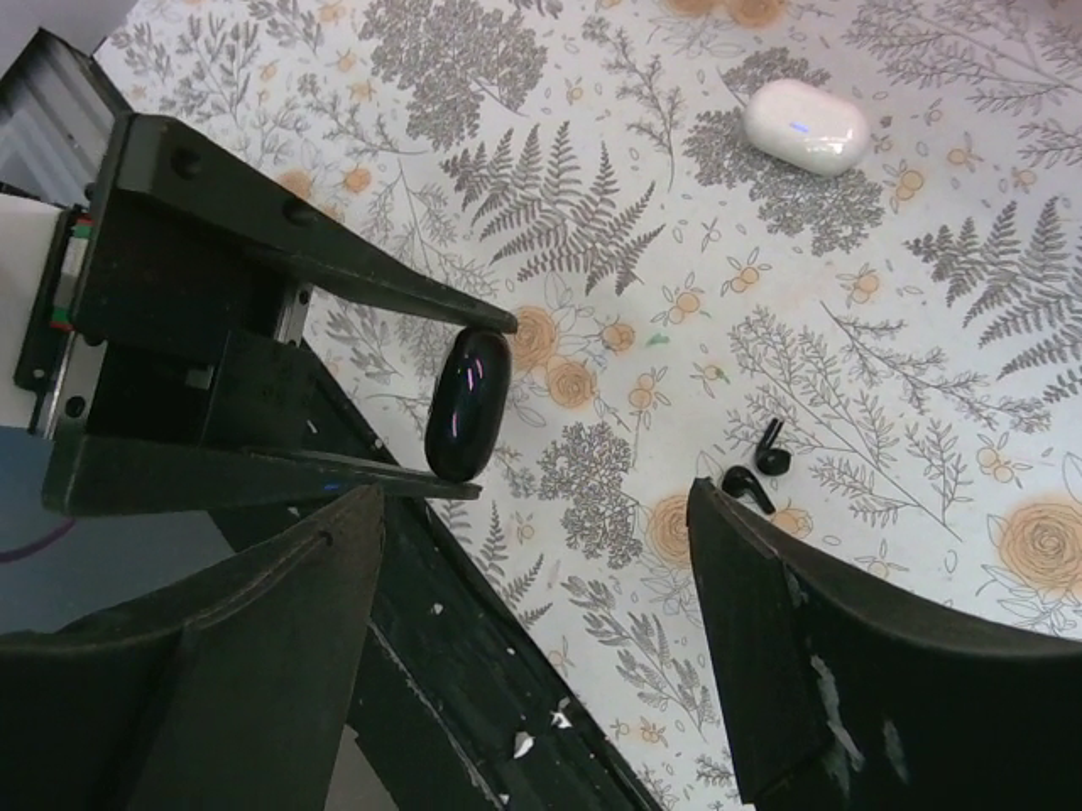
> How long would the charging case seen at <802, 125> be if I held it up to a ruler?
That's around 0.066 m.
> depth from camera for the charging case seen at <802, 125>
0.348 m from the camera.
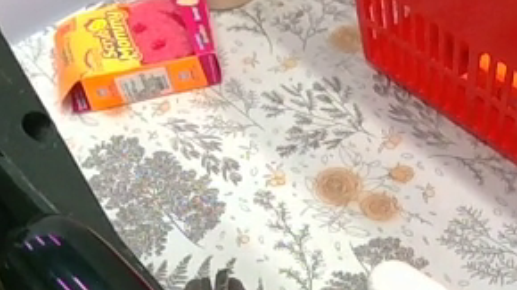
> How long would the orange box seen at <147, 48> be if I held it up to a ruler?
That's around 0.157 m.
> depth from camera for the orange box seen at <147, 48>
0.676 m from the camera.
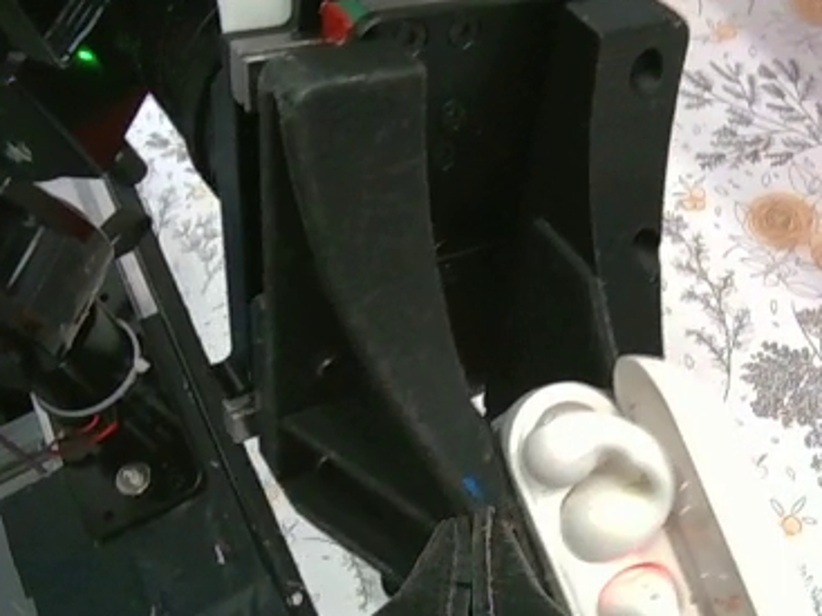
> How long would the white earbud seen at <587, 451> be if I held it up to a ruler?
That's around 0.026 m.
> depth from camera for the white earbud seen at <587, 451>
0.149 m from the camera.
